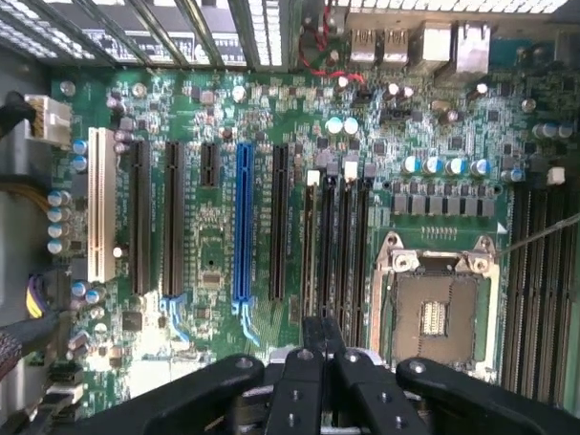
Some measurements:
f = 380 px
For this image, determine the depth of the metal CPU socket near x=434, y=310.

Roughly 22.4 centimeters.

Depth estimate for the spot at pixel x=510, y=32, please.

Looks like 19.9 centimeters.

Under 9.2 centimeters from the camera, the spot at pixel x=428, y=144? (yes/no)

no

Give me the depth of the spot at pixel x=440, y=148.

Close to 22.1 centimeters.

